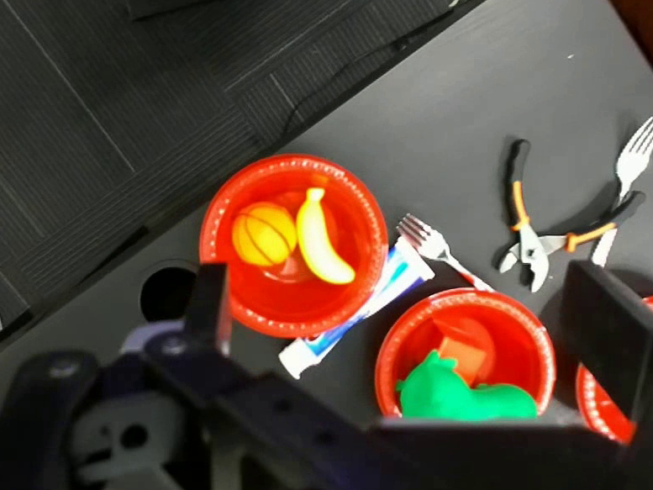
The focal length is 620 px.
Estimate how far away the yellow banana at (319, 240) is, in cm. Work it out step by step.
Real size ≈ 8.3 cm
Edge pixels: (305, 201), (335, 283)
Apparent size = sqrt((335 - 305)^2 + (283 - 201)^2) = 87 px
Distance = focal length * real size / apparent size = 620 * 8.3 / 87 = 59.1 cm
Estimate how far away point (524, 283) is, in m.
0.640
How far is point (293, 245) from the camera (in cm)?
58.7
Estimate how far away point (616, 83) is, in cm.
61.3
